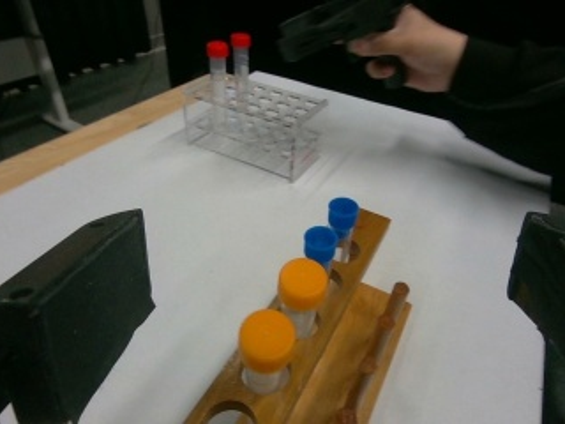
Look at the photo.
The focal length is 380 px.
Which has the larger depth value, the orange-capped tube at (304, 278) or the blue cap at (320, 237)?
The blue cap.

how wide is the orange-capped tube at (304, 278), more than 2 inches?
Nope.

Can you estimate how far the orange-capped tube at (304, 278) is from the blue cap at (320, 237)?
Around 1.4 inches.

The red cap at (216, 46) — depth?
Around 15.9 inches.

